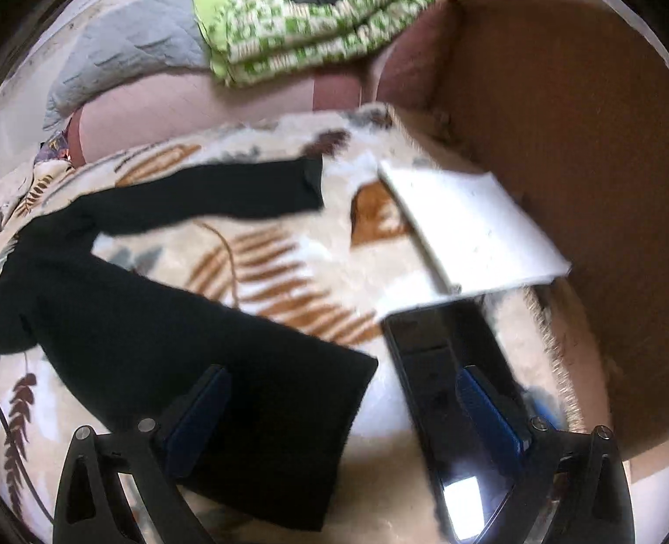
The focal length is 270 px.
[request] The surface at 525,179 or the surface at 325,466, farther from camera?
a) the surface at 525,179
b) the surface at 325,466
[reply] a)
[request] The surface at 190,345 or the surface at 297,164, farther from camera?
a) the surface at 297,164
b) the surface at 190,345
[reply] a)
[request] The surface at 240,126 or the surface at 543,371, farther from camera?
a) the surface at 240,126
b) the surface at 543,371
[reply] a)
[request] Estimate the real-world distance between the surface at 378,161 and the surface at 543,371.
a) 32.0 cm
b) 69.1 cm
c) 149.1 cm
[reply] a)
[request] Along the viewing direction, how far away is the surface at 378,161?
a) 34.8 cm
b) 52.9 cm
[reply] a)
